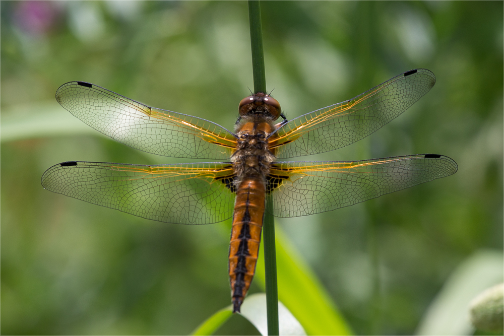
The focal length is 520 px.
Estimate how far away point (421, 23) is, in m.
0.123
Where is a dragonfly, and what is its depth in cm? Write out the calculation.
Position in the image: (241, 162)
Opposite edges: (42, 177), (450, 159)
Size in the image = √((450 - 42)² + (177 - 159)²) = 408 px
Real size ≈ 7.2 cm
Depth = focal length × real size / size in the image = 520 × 7.2 / 408 = 9.2 cm
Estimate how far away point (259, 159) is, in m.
0.087
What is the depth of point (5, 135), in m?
0.104
